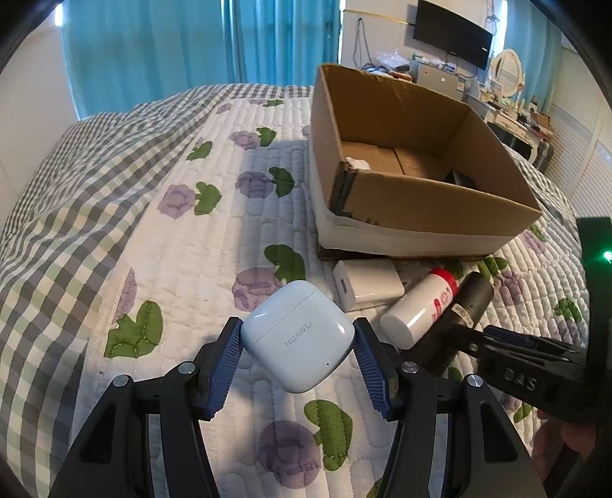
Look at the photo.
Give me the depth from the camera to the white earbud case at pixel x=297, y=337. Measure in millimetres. Looks like 96 mm.
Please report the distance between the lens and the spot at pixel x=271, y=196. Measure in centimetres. That's 22.0 cm.
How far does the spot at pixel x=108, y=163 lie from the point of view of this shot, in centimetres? It's roughly 14.4 cm from the lens.
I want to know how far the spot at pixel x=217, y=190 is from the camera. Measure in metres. I'd say 0.207 m.
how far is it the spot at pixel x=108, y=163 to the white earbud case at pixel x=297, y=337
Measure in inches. Approximately 8.2 in.
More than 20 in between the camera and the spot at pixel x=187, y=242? No.
